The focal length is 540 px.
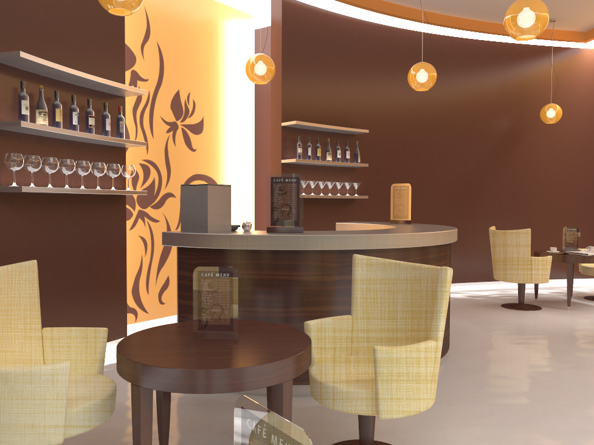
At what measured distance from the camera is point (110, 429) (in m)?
3.09

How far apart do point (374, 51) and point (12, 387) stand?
655 centimetres

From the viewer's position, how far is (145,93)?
15.2 feet

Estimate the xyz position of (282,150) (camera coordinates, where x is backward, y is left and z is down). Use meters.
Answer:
(-6.52, 0.18, -0.88)

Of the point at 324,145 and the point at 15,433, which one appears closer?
the point at 15,433

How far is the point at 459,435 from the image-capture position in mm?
3046

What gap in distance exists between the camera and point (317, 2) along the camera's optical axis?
22.6ft

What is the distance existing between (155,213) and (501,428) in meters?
4.18

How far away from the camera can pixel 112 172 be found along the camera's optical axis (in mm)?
4439

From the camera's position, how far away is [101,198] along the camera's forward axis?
454 centimetres

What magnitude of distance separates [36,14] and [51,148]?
96 cm

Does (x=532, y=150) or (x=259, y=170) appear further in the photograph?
(x=532, y=150)

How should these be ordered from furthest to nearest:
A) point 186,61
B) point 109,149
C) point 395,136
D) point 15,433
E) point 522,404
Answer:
point 395,136 > point 186,61 > point 109,149 > point 522,404 > point 15,433

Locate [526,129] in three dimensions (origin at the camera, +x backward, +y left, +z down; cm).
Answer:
(-848, -359, -146)

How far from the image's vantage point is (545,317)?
20.5 ft

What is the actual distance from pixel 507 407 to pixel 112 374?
2.82 m

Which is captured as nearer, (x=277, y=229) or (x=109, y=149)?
(x=277, y=229)

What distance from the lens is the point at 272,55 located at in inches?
260

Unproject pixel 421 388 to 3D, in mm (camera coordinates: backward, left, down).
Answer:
(-2444, -564, 754)

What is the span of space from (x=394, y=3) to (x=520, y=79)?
2.57 metres

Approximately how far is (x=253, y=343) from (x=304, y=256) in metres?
1.25

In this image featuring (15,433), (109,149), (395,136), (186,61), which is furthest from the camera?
(395,136)

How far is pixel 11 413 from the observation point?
6.72 ft
